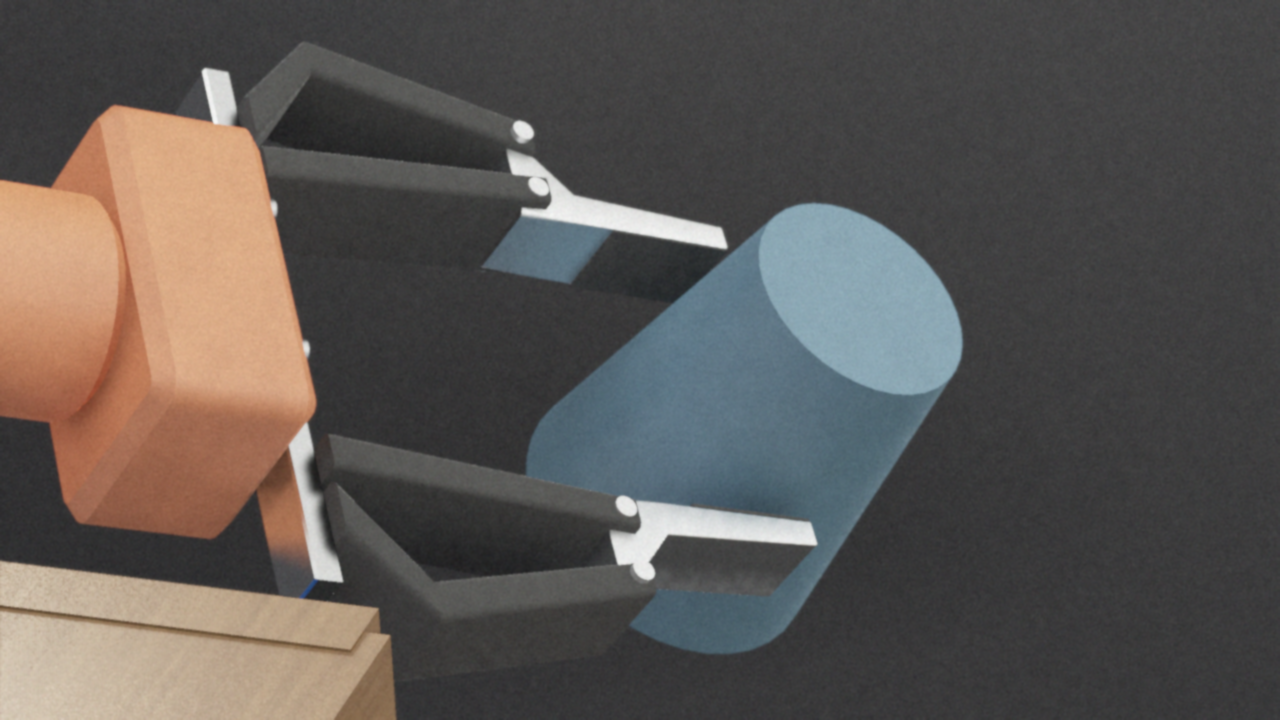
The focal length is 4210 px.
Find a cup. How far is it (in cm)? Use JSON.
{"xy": [764, 402], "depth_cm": 84.3}
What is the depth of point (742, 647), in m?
0.89
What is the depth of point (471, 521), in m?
0.81
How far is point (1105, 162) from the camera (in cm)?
113.9
